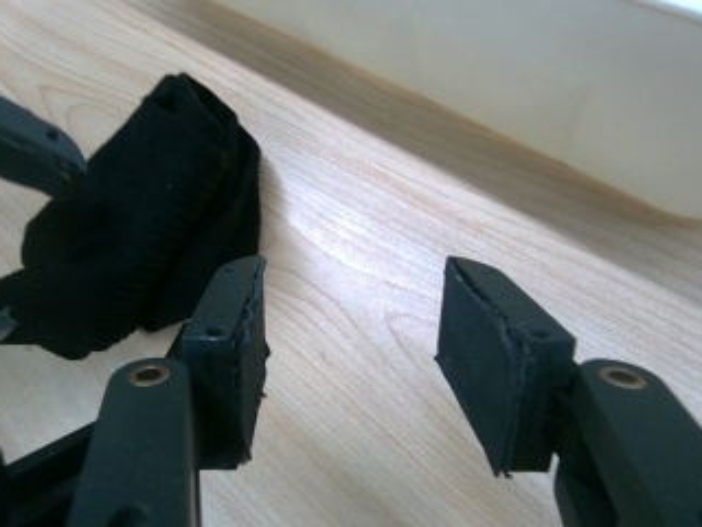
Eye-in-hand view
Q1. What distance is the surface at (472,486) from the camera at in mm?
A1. approximately 142 mm

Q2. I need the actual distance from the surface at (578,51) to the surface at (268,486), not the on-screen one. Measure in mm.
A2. approximately 151 mm

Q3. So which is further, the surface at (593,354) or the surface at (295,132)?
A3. the surface at (295,132)

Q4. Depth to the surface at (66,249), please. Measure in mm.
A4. approximately 162 mm

